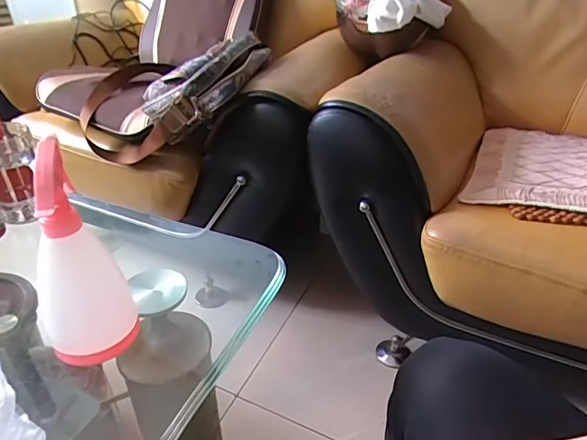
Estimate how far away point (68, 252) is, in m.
0.356
